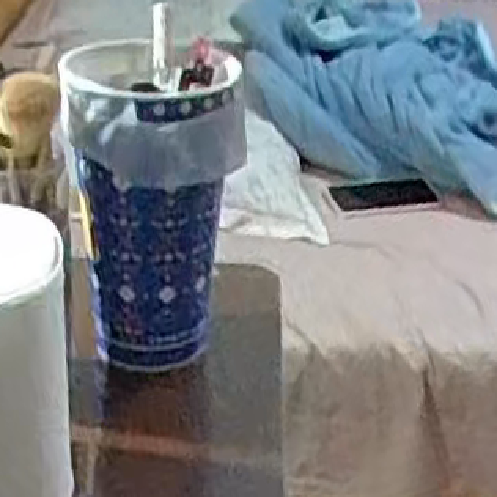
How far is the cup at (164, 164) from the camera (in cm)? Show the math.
Edge pixels: (158, 0), (182, 366)
Physical size ≈ 19.1 cm
Size in pixels = √((182 - 158)² + (366 - 0)²) = 367 px
Focal length ≈ 1070 px
Depth = focal length × physical size / size in pixels = 1070 × 19.1 / 367 = 55.7 cm
